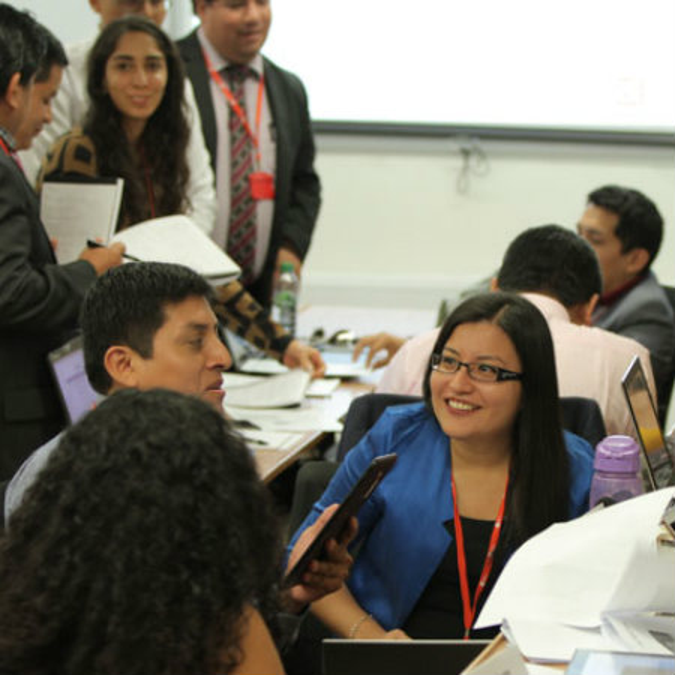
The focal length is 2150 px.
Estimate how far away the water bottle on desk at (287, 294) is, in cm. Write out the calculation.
Edges: (290, 262), (285, 334)
Real size ≈ 26.0 cm
Size in pixels = √((290 − 285)² + (334 − 262)²) = 72 px
Depth = focal length × real size ÷ size in pixels = 2150 × 26.0 ÷ 72 = 776.4 cm
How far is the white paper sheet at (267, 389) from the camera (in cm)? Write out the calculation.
Edges: (224, 403), (310, 381)
Real size ≈ 27.2 cm
Size in pixels = √((310 − 224)² + (403 − 381)²) = 89 px
Depth = focal length × real size ÷ size in pixels = 2150 × 27.2 ÷ 89 = 657.1 cm
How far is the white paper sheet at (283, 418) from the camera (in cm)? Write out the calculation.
Edges: (229, 416), (338, 416)
Real size ≈ 31.7 cm
Size in pixels = 338 − 229 = 109 px
Depth = focal length × real size ÷ size in pixels = 2150 × 31.7 ÷ 109 = 625.3 cm
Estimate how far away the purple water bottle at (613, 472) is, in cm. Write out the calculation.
Edges: (614, 435), (614, 504)
Real size ≈ 12.1 cm
Size in pixels = 504 − 435 = 69 px
Depth = focal length × real size ÷ size in pixels = 2150 × 12.1 ÷ 69 = 377.0 cm
